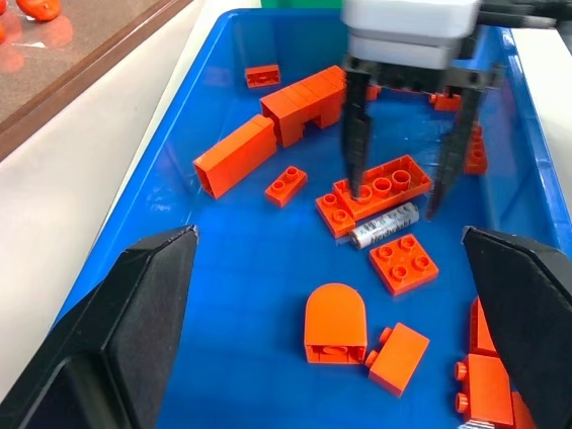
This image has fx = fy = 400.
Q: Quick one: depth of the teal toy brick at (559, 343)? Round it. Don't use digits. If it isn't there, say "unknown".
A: unknown
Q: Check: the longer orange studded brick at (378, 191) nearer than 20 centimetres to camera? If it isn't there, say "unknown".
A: nope
